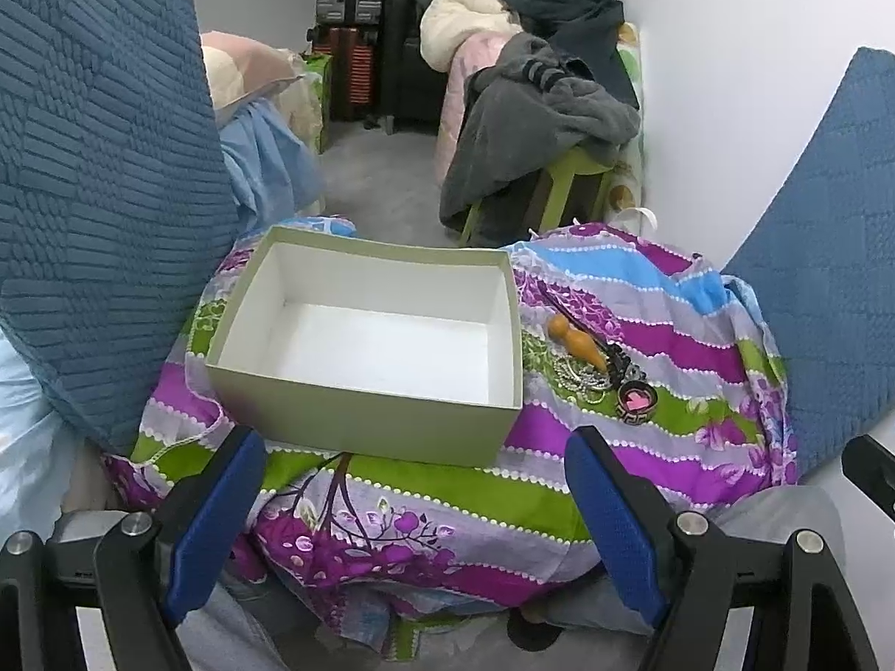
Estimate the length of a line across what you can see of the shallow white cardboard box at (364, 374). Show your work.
True size ≈ 19.8 cm
Endpoints: (356, 452), (379, 243)
Size in the image = √((379 - 356)² + (452 - 243)²) = 210 px
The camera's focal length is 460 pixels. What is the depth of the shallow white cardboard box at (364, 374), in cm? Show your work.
Depth = focal length × true size / size in the image = 460 × 19.8 / 210 = 43.4 cm
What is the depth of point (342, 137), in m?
1.724
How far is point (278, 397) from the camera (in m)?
0.334
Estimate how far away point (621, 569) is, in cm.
7.7
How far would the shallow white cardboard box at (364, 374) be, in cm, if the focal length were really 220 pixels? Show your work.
Depth = focal length × true size / size in the image = 220 × 19.8 / 210 = 20.7 cm
